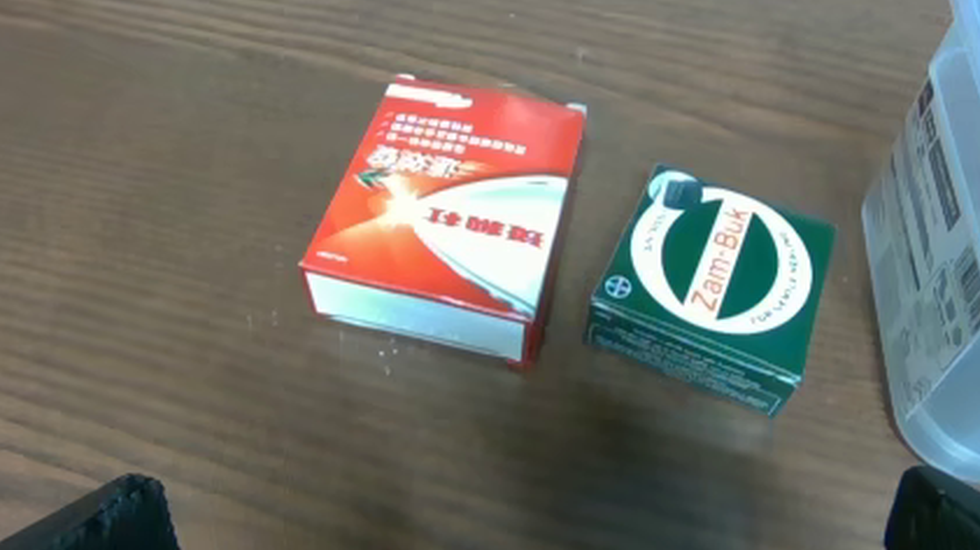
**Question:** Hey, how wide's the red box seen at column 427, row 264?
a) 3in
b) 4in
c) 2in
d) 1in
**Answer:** a) 3in

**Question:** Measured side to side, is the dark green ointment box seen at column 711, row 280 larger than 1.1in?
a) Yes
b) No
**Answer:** a) Yes

